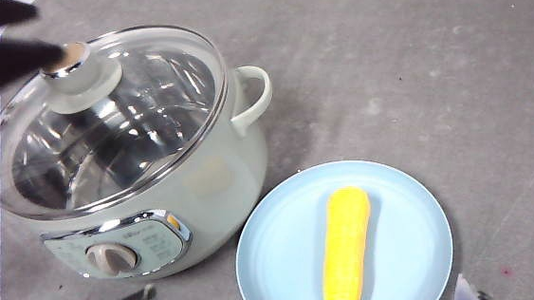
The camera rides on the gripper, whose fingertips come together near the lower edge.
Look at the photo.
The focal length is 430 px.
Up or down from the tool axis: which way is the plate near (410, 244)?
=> down
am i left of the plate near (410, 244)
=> Yes.
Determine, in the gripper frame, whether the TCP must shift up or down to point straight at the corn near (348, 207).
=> down
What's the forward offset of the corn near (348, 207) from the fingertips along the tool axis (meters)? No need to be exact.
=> 0.26
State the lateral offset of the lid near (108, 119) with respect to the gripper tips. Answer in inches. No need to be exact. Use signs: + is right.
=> -9
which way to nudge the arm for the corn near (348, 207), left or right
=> right
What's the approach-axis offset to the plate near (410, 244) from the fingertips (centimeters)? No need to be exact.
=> 25
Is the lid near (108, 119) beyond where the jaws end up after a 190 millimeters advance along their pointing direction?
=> Yes.
